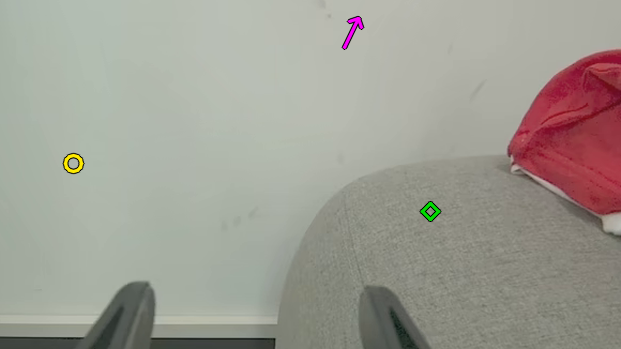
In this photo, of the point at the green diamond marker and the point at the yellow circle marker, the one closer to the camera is the point at the green diamond marker.
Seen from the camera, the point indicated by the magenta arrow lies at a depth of 463 mm.
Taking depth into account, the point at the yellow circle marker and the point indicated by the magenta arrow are 298 mm apart.
